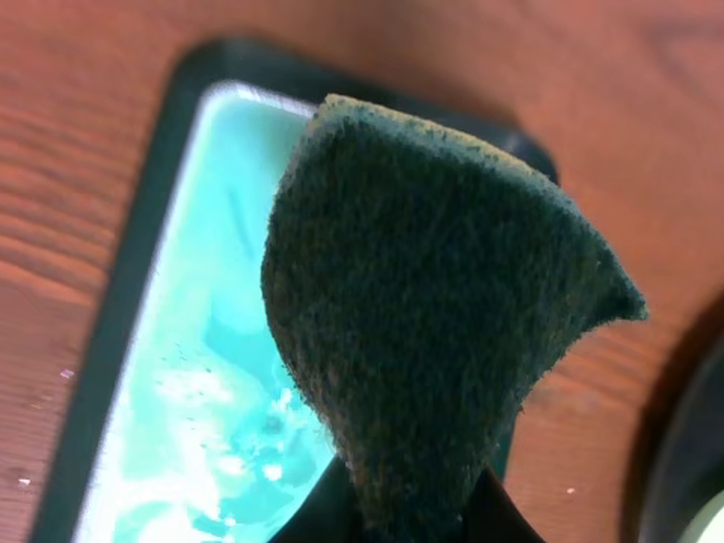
Operator: how far is the dark green scouring sponge at (427, 302) from the teal rectangular tray at (208, 376) in real life
In centimeters, please.
Robot: 19.5
Operator: i need the depth for point (418, 436)
In centimeters, please.
Robot: 6.5
Operator: For this image, determine the depth of the dark green scouring sponge at (427, 302). In centimeters, please.
Robot: 6.8
Operator: is the teal rectangular tray at (208, 376) further away than 10 cm from cam
(yes/no)
Robot: yes
Operator: How far from the camera would you say point (309, 368) is (centimeters)?
Robot: 7.4
Operator: Is the camera more than 20 cm away from point (510, 85)? (yes/no)
Robot: yes
Operator: What's the as-the-crow-flies distance from point (309, 368) to point (418, 436) (centimeters)?
Robot: 1.9
